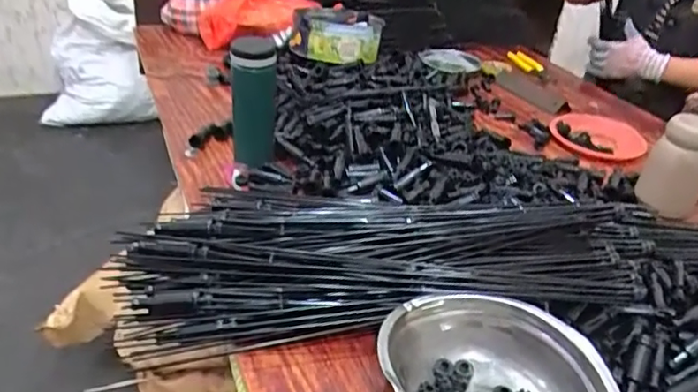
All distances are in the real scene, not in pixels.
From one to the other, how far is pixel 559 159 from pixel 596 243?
35.0 centimetres

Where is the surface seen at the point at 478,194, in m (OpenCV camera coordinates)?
(0.178, -0.002, 0.796)

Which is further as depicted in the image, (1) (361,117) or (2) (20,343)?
(2) (20,343)

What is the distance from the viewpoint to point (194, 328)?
0.569m

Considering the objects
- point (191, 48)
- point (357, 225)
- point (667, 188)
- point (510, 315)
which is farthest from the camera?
point (191, 48)

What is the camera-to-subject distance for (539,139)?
105.5cm

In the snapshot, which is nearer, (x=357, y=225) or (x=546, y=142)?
(x=357, y=225)

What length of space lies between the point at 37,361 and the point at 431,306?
1585 mm

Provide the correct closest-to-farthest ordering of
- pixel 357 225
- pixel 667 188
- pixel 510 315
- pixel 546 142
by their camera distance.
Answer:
1. pixel 510 315
2. pixel 357 225
3. pixel 667 188
4. pixel 546 142

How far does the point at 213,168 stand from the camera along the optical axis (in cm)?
87.9

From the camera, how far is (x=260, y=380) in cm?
54.4

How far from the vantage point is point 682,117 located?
0.836m

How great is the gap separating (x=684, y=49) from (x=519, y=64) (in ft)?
1.320

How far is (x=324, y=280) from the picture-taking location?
0.601 metres

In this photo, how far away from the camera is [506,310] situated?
0.568m

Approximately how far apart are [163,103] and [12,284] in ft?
3.655

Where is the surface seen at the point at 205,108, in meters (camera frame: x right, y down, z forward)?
(-0.258, -0.158, 1.044)

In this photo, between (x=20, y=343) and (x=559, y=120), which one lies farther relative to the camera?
(x=20, y=343)

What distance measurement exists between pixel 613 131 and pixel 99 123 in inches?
92.68

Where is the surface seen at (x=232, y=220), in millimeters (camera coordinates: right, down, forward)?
(-135, 28, 676)

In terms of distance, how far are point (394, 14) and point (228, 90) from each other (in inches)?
21.98

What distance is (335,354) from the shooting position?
576 mm

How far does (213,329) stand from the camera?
1.847 ft
